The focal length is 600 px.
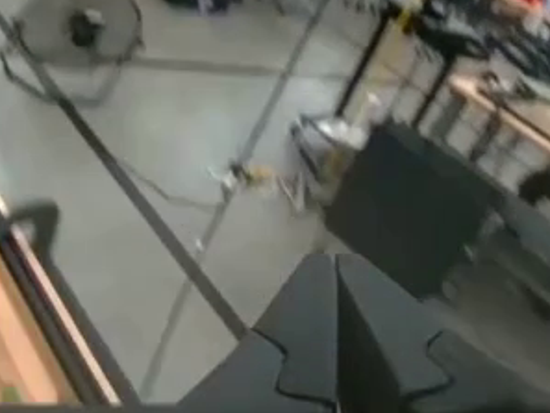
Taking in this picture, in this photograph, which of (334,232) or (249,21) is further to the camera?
(249,21)

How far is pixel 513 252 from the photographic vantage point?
2.786 m

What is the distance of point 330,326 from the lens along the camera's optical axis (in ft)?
0.250

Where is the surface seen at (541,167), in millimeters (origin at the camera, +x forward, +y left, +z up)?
(2840, -1268, 186)

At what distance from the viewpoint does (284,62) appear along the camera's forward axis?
15.052 feet

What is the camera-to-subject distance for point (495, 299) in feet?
9.348

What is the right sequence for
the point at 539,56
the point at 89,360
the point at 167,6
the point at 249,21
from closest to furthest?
the point at 89,360 → the point at 539,56 → the point at 167,6 → the point at 249,21

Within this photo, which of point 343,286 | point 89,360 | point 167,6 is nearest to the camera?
point 343,286

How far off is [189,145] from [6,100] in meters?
0.865

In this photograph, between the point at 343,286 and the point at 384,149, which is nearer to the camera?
the point at 343,286

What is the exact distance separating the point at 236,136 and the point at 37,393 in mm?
2728

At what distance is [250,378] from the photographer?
0.063 meters

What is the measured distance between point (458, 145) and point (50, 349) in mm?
2724

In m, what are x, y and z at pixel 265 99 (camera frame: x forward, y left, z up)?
(3.869, 0.060, 0.697)

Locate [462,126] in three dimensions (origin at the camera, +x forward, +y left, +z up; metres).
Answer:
(3.113, -0.975, 0.417)

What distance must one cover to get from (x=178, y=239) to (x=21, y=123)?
91.3cm

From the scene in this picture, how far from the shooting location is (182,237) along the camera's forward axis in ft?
7.867

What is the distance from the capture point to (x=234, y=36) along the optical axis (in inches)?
181.59

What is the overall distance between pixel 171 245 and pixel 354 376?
2.298 metres

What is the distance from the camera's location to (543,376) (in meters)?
2.514

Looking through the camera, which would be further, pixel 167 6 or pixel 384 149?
pixel 167 6

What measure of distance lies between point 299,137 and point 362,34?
230.7cm

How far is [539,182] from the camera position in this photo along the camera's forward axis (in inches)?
110.10
